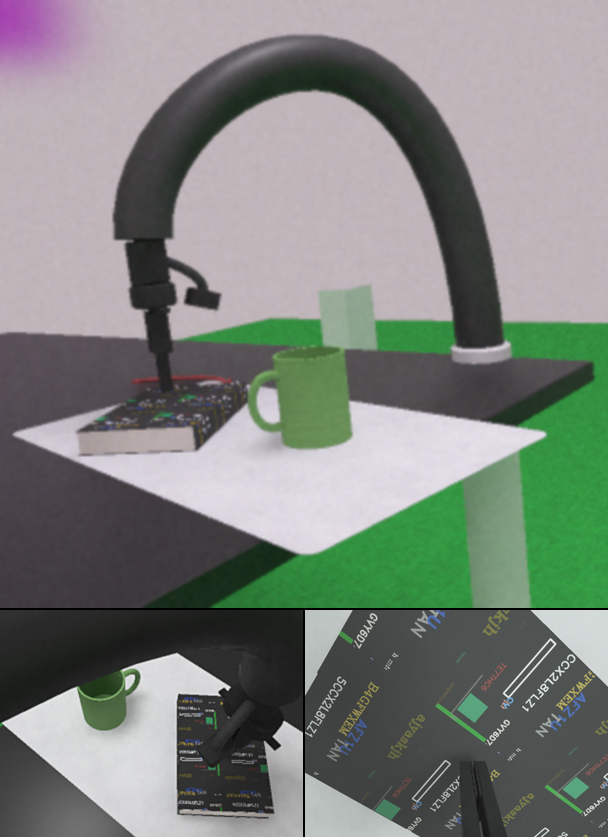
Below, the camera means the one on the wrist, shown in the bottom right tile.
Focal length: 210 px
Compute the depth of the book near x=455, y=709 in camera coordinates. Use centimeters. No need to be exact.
~11 centimeters
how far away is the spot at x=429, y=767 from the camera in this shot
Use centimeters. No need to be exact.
~12 centimeters
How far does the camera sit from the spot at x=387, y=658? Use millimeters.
~104 millimeters
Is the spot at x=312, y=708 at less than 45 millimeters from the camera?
No
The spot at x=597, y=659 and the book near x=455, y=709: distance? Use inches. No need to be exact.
~4 inches
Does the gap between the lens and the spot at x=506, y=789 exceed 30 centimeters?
No
